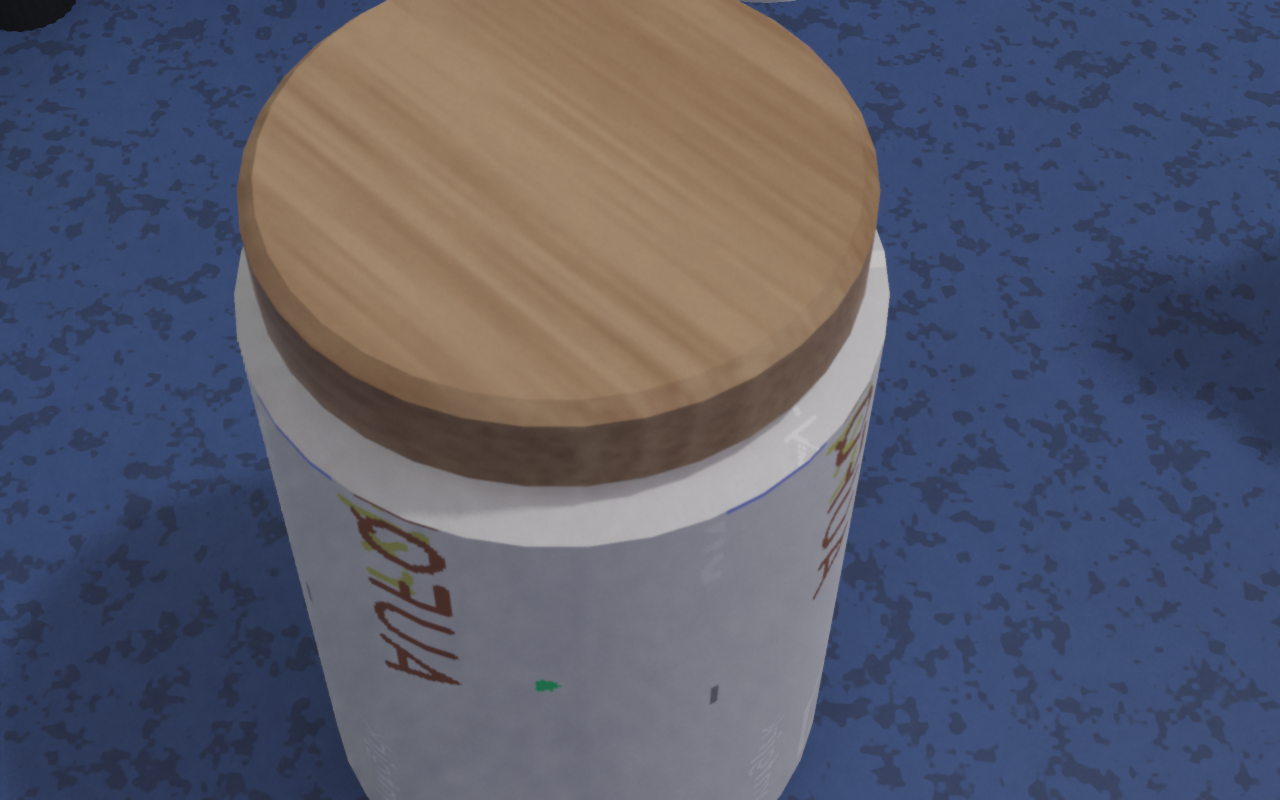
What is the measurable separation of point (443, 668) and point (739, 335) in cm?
6.4

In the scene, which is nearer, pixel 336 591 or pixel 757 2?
pixel 336 591

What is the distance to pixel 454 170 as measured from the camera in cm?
20.9

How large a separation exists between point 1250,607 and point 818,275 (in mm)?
158

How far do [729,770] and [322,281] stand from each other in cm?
10.4

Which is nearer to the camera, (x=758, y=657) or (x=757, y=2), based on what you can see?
(x=758, y=657)

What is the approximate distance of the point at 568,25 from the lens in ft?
0.735

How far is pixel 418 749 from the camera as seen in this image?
25.3cm

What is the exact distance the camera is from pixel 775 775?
0.281m

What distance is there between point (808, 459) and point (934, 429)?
14.0 cm

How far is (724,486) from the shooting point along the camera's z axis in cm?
20.4

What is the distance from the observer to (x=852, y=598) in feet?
1.054

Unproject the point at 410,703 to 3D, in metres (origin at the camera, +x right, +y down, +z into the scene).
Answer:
(-0.031, 0.040, 0.242)

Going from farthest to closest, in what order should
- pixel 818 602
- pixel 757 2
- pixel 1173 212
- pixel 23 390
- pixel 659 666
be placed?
1. pixel 757 2
2. pixel 1173 212
3. pixel 23 390
4. pixel 818 602
5. pixel 659 666

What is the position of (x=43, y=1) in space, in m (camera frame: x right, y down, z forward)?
(-0.133, -0.089, 0.405)

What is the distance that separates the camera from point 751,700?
9.80 inches

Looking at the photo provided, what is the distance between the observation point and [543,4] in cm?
22.6

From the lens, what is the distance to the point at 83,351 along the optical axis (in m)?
0.353

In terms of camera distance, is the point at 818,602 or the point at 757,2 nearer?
the point at 818,602

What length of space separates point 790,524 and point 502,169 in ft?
0.178

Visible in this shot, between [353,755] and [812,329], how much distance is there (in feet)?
0.409

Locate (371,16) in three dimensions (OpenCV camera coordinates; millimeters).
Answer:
(-33, -47, 225)

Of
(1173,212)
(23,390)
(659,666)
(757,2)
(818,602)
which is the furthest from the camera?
(757,2)
